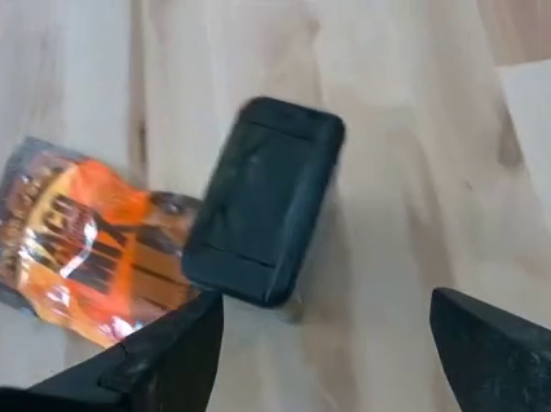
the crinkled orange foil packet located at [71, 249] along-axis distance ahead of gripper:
7 centimetres.
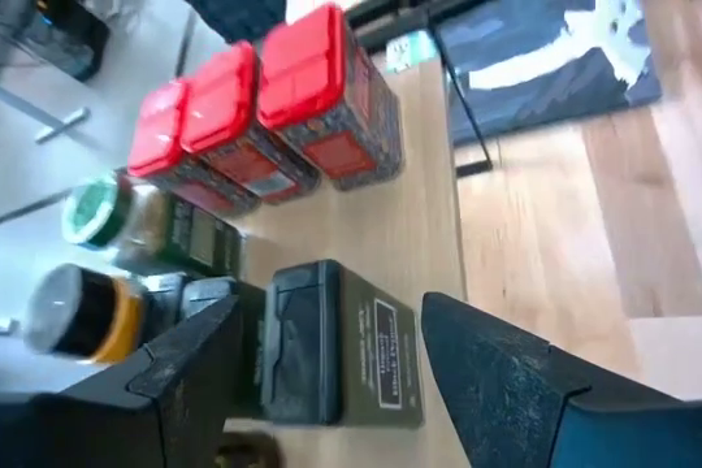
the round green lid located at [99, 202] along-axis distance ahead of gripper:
12 centimetres.
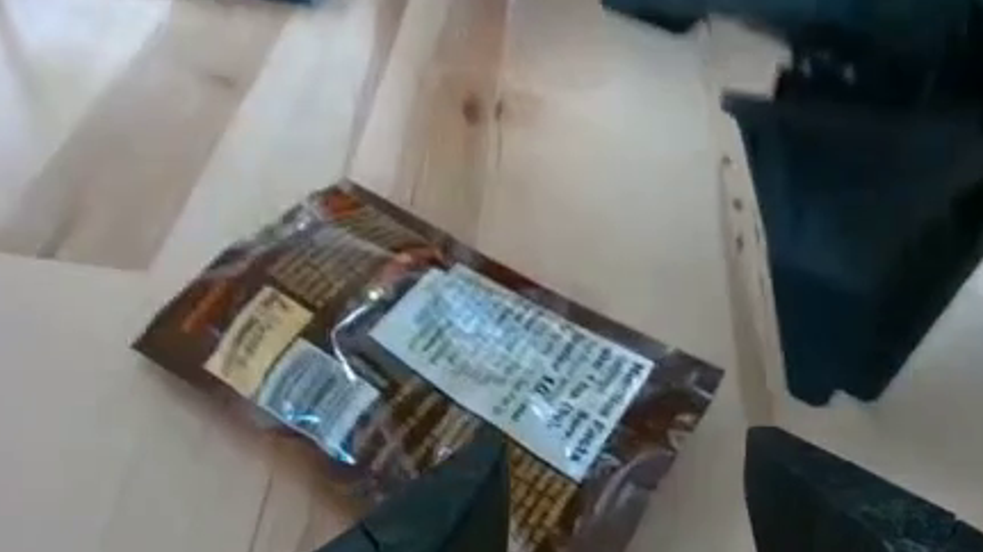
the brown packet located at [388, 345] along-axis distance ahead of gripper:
7 centimetres.
